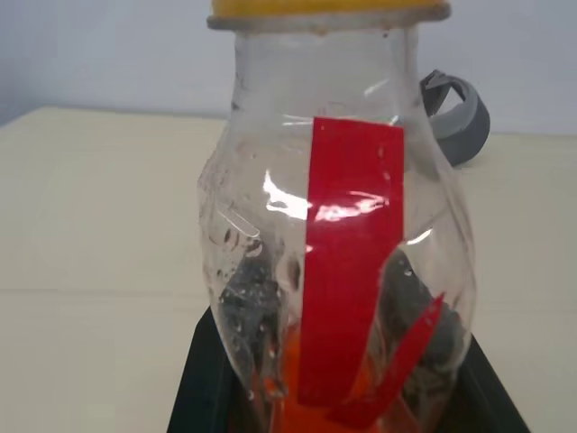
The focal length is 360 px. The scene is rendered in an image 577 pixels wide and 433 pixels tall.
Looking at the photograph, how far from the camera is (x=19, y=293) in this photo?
226 millimetres

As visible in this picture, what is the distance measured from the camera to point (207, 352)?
2.51 inches

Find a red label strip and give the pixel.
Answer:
(350,262)

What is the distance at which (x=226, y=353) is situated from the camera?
62 mm

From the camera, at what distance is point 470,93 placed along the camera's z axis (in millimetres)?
388
